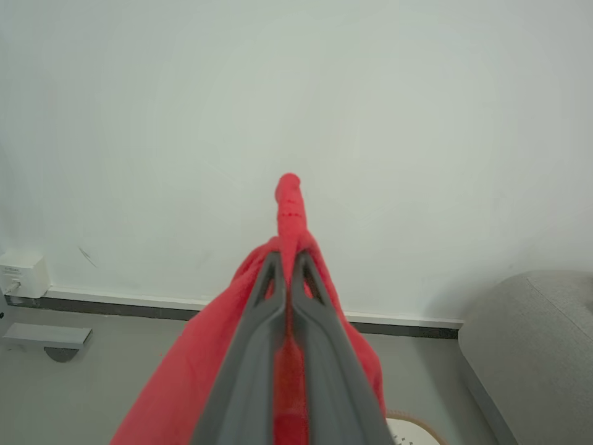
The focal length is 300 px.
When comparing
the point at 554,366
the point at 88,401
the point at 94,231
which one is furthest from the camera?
the point at 94,231

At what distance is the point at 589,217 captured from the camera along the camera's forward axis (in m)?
0.726

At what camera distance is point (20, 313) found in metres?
0.678

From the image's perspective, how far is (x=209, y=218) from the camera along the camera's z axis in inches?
25.48

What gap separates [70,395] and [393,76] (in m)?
0.869

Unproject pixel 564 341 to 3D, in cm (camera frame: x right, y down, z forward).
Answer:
(44.5, 19.7, 49.2)

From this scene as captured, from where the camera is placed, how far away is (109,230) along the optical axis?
0.639 meters

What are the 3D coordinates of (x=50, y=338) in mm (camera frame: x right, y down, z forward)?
(-502, 237, 567)

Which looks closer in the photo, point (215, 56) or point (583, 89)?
point (215, 56)

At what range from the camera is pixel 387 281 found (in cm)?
76.7

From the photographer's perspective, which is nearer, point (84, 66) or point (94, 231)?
point (84, 66)

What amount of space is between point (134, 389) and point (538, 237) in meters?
0.983

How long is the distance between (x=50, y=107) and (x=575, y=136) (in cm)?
103.1

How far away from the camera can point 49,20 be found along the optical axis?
0.464m

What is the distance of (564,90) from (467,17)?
0.253 m

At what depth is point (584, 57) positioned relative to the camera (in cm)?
56.4

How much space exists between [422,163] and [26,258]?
0.890 meters

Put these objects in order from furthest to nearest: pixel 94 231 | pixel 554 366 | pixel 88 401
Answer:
pixel 94 231, pixel 88 401, pixel 554 366

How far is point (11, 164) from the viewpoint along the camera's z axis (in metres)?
0.556

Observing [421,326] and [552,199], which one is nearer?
[552,199]

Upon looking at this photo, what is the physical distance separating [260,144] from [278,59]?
0.149 m

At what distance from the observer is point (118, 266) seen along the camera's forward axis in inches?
26.80

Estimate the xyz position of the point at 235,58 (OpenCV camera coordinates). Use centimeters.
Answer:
(-10.5, -28.1, 51.8)
